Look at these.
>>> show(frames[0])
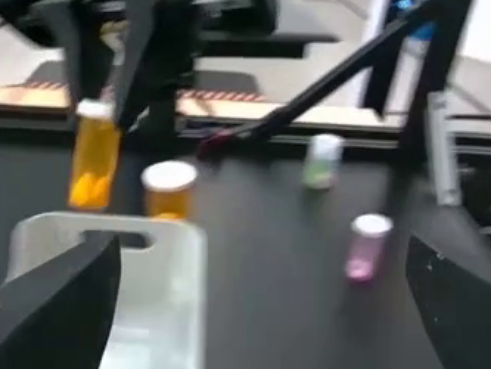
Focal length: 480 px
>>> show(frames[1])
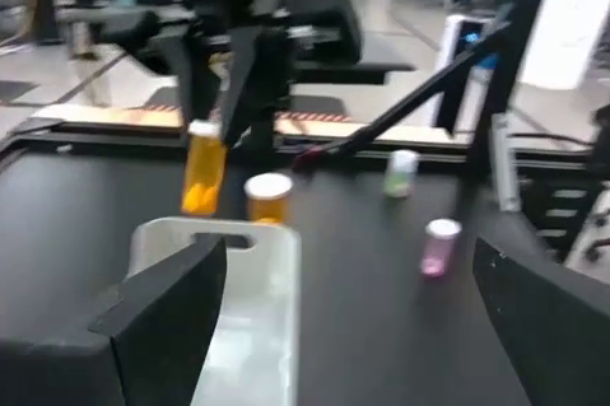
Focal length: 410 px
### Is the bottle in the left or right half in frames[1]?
left

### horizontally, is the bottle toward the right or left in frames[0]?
left

